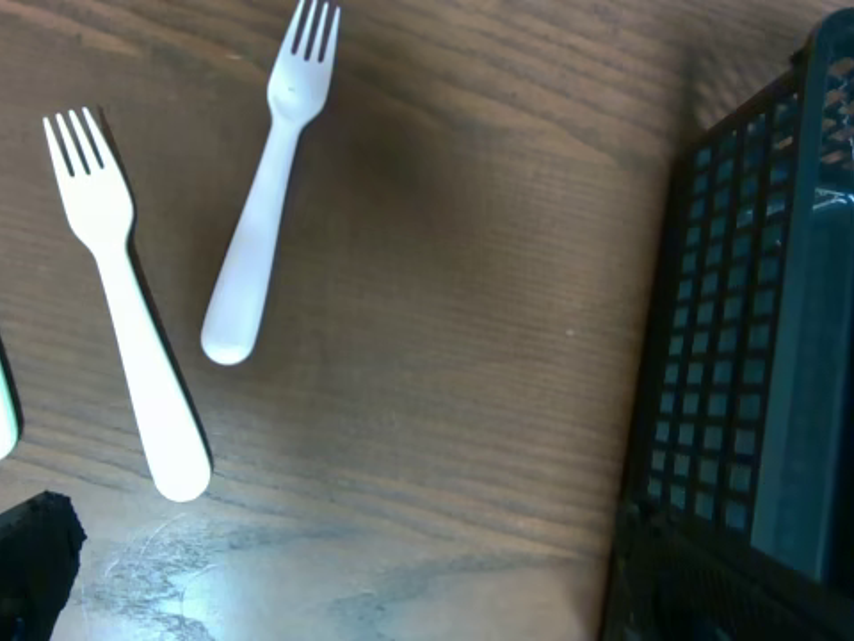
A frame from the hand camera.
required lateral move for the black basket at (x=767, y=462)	Right
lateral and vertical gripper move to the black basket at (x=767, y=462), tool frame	0.134 m to the right; 0.046 m down
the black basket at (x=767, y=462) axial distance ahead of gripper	0.071 m
